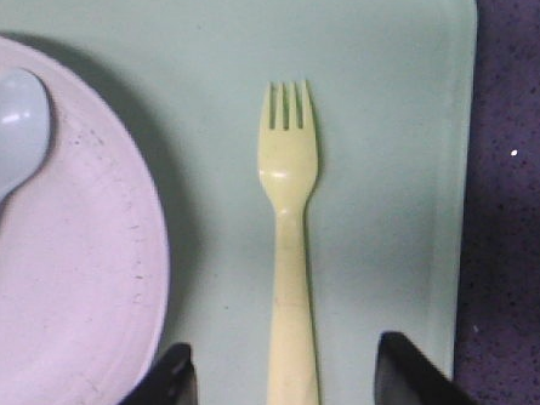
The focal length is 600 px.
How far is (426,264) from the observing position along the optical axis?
0.836 ft

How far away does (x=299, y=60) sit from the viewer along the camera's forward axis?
0.269 meters

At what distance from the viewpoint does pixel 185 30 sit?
274mm

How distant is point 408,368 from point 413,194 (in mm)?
169

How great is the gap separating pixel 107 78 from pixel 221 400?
15.2cm

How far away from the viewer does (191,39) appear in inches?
10.76

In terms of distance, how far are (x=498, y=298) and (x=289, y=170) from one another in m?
0.105

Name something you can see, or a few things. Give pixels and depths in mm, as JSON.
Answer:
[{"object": "plate", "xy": [57, 296], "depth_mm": 262}]

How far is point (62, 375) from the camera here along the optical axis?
0.257m

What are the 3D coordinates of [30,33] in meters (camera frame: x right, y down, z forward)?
(-0.108, -0.076, 0.277)

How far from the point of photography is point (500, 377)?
25.0 cm

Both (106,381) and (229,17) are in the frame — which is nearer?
(106,381)

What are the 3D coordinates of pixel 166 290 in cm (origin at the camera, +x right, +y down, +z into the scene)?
(-4.0, 3.5, 23.5)

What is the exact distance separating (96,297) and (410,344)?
0.604ft

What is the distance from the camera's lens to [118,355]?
251mm

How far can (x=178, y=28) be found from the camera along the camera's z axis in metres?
0.274
